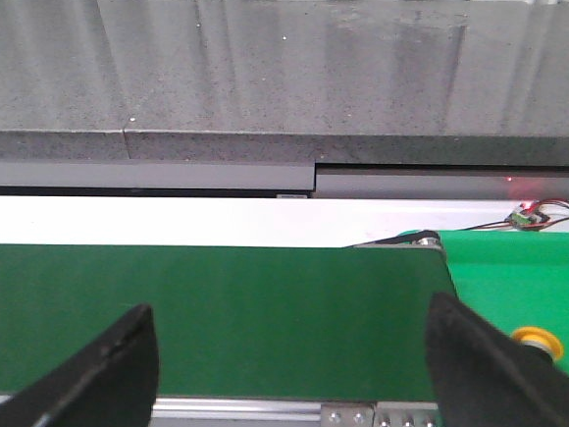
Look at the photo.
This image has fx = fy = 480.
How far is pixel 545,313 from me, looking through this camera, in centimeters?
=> Estimated at 45.2cm.
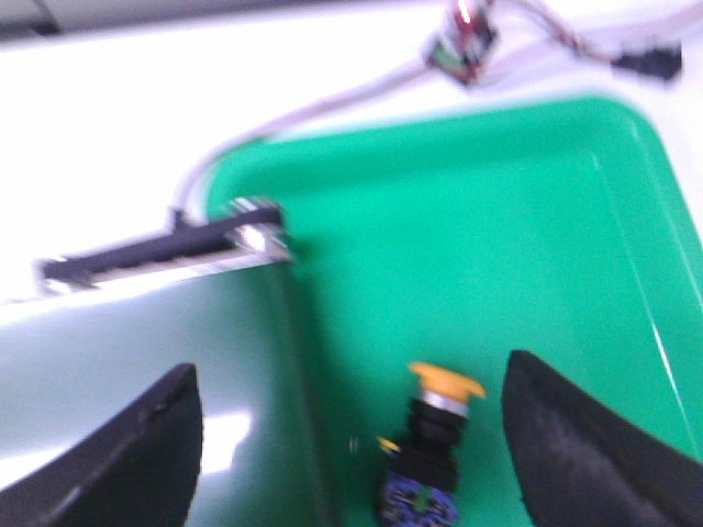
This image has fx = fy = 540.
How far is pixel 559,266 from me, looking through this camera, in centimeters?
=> Estimated at 31.3cm.
